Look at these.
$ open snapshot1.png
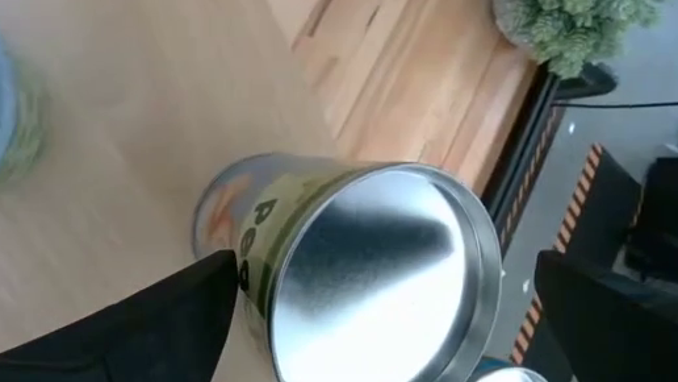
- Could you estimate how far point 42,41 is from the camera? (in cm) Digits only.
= 14.6
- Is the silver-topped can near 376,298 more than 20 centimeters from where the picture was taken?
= no
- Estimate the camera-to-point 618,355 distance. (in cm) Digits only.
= 7.8
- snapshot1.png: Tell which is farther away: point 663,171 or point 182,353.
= point 663,171
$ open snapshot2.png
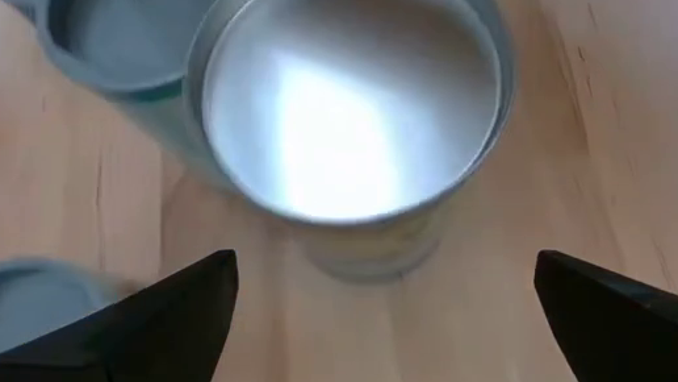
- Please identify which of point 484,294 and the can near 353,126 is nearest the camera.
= can near 353,126
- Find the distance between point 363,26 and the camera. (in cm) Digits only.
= 8.9
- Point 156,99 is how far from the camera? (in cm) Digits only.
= 11.3
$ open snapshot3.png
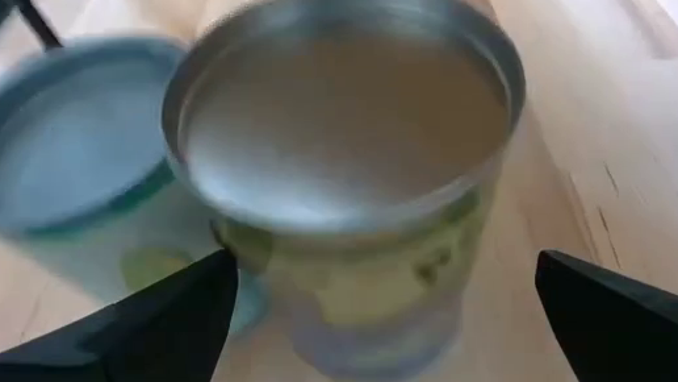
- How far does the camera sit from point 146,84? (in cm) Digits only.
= 11.6
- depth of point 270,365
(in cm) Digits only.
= 14.4
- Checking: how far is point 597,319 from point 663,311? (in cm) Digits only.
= 1.5
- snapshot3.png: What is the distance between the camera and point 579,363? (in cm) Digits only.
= 8.9
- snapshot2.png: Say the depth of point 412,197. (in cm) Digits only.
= 7.8
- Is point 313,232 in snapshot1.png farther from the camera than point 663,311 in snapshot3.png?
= yes
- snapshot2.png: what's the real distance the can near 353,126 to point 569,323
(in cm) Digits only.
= 6.4
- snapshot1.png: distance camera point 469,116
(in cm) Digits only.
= 43.6
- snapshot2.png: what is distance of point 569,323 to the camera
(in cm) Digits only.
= 9.2
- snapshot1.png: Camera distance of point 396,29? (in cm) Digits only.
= 38.3
